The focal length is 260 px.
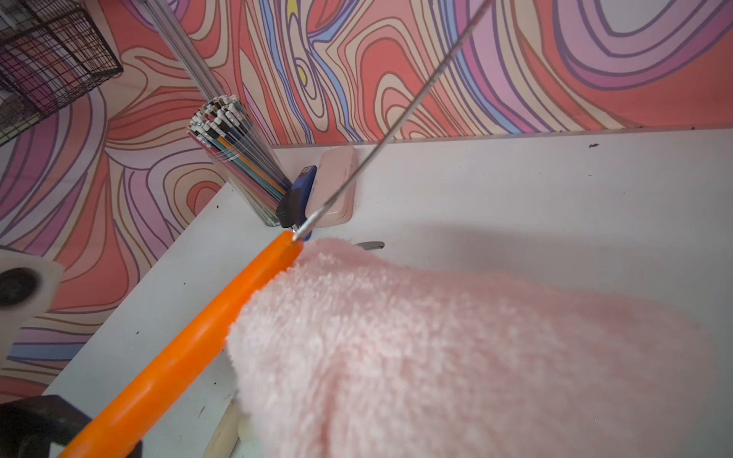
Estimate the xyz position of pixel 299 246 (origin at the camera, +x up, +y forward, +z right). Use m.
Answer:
(-0.007, 0.103, -0.022)

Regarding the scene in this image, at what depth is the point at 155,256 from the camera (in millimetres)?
590

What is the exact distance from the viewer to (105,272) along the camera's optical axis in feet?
1.70

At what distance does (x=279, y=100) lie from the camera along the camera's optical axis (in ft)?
1.94

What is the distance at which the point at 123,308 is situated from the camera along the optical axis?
18.61 inches

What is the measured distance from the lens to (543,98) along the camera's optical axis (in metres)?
0.37

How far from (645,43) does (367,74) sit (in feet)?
1.17

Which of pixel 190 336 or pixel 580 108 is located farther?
pixel 580 108

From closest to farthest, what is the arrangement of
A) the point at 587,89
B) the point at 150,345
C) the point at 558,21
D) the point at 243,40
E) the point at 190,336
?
the point at 190,336 < the point at 558,21 < the point at 587,89 < the point at 150,345 < the point at 243,40

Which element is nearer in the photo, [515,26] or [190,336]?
[190,336]

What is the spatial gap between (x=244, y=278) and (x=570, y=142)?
0.44m

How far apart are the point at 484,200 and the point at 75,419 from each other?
399 millimetres

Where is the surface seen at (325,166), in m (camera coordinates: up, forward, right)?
(0.105, 0.465, -0.051)

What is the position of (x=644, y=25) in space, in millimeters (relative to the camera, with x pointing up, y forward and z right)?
(211, 285, 324)

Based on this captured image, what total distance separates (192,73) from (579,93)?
74.7cm

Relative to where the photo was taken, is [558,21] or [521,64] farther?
[521,64]

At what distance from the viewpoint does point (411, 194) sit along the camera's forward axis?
0.39m

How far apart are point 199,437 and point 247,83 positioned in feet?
2.03

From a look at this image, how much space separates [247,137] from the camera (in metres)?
0.36

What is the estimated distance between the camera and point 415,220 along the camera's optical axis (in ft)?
1.18

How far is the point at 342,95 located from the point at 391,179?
0.21m

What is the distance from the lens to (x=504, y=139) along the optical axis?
39.6 cm

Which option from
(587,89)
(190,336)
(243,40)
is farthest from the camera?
(243,40)
